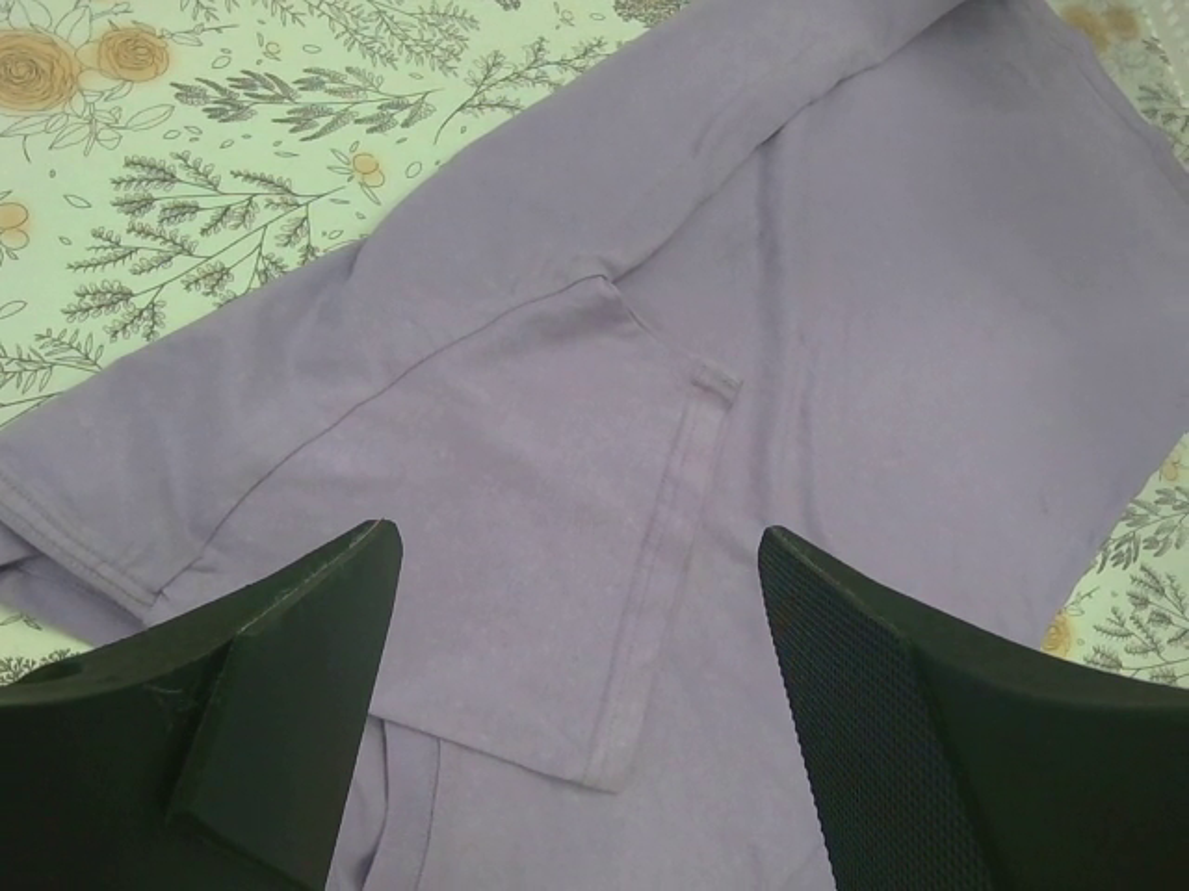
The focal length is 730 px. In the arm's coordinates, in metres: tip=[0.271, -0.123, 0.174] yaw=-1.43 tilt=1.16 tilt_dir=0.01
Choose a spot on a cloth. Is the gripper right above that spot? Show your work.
Cloth: at (799, 270)
Where the gripper would land: (464, 593)
Error right in the picture ≈ 0.164 m
Error up in the picture ≈ 0.168 m
Picture right, in the arm's axes = (cos(yaw), sin(yaw)) = (cos(-1.43), sin(-1.43)) = (0.140, -0.990)
Picture up, in the arm's axes = (-sin(yaw), cos(yaw)) = (0.990, 0.140)
Move = error right × picture right + error up × picture up = 0.164 × (0.140, -0.990) + 0.168 × (0.990, 0.140) = (0.189, -0.139) m
Target = tip + move = (0.271, -0.123) + (0.189, -0.139) = (0.460, -0.262) m
Distance to move = √(0.189² + (-0.139)²) = 0.235 m
Lined up (within 0.02 m)? 0.235 ≥ 0.02, so no
